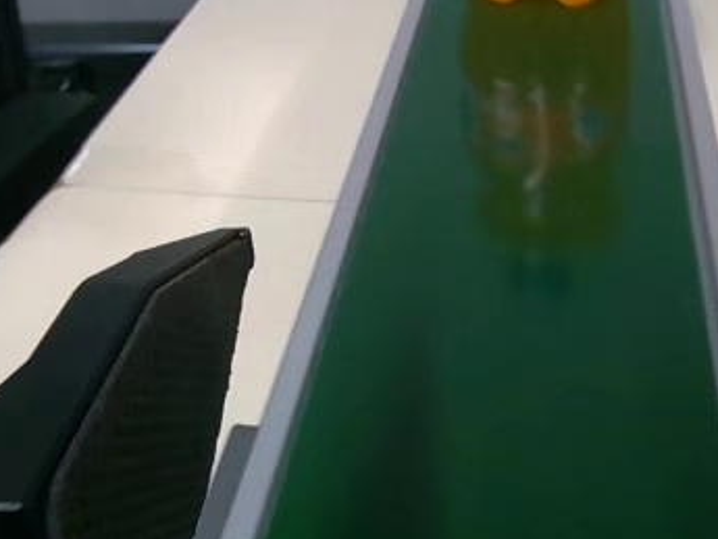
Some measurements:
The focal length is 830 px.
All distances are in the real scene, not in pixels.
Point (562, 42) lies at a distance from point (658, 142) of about 0.06 m.
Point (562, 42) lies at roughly 0.26 m from the camera.
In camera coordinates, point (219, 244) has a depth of 0.10 m.
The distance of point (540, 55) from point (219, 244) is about 0.18 m.
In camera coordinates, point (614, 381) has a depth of 0.16 m.
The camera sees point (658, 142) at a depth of 0.21 m.
